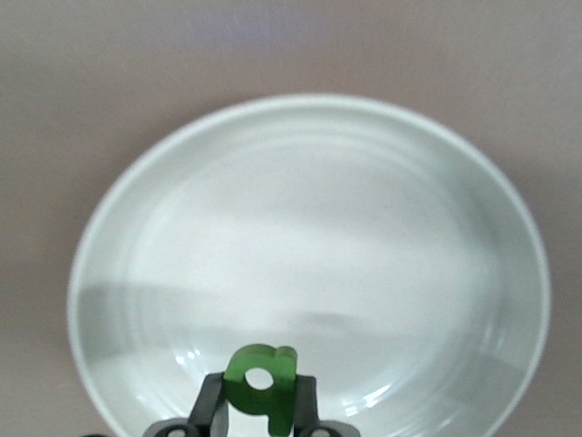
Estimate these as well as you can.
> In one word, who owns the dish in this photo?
Unknown
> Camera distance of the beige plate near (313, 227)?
approx. 19.1 centimetres
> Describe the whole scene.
A pale round dish with a raised rim fills most of the view, and light reflects off its glossy surface. At the bottom edge, dark gripper fingers hold a green object shaped like a lowercase letter "a" over the dish. The surface around the dish is plain and brownish-grey.
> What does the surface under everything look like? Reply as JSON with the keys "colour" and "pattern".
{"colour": "brownish-grey", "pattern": "plain"}
